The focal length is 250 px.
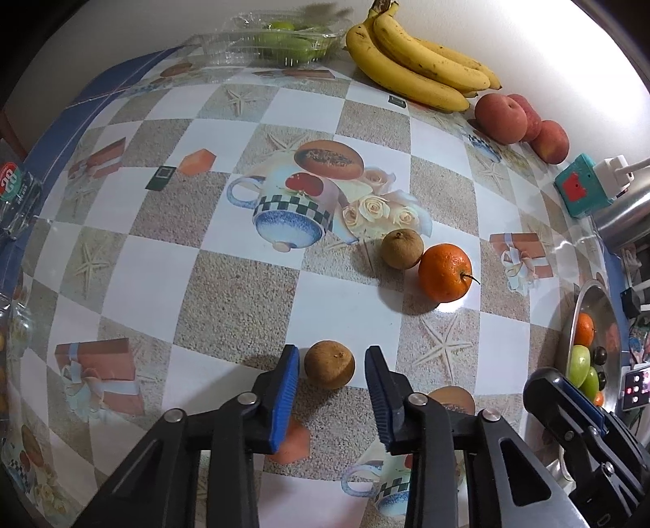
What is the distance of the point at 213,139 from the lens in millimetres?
166

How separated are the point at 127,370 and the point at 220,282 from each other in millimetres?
89

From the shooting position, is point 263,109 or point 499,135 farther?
point 499,135

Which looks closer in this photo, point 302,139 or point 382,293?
point 382,293

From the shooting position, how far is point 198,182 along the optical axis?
0.506ft

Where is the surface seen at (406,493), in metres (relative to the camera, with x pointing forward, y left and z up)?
(0.118, -0.051, -0.138)

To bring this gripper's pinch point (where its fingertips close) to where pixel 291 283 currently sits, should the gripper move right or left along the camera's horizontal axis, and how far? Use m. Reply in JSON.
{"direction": "left", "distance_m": 0.022}

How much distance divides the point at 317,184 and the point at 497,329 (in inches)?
6.88

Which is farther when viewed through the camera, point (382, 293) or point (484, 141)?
point (484, 141)

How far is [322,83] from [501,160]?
8.96 inches

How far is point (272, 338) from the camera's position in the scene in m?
0.14

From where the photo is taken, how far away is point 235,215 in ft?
0.50

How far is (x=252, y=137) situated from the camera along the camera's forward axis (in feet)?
0.56

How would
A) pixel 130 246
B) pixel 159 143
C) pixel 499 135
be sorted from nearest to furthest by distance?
pixel 130 246 → pixel 159 143 → pixel 499 135

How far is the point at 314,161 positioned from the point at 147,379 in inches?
7.54

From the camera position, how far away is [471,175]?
19.6 cm

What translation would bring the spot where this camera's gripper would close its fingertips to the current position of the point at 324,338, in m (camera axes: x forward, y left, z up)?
(0.011, 0.002, 0.005)

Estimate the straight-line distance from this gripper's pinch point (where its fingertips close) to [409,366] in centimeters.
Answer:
5.4

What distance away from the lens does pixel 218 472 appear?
4.4 centimetres

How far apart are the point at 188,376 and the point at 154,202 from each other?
5.03 inches

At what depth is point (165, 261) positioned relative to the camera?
13.7 centimetres

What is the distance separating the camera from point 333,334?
0.14 meters

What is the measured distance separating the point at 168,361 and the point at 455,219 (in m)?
0.23

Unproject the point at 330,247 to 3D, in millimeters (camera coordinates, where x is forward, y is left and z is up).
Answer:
(157, 0, 24)

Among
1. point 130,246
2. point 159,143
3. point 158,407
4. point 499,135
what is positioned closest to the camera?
point 158,407

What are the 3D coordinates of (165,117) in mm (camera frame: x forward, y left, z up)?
(165, 162, 167)

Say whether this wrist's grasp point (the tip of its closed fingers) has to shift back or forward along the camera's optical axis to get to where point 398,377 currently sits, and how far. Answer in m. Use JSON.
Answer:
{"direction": "back", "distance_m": 0.037}
